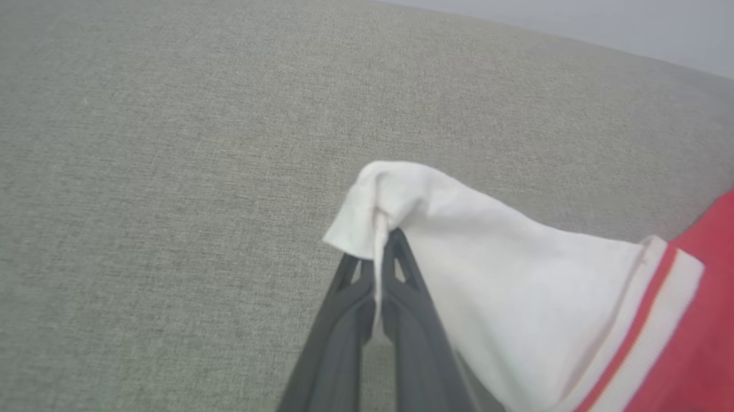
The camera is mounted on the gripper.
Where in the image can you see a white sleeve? column 508, row 302
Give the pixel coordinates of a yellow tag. Not visible
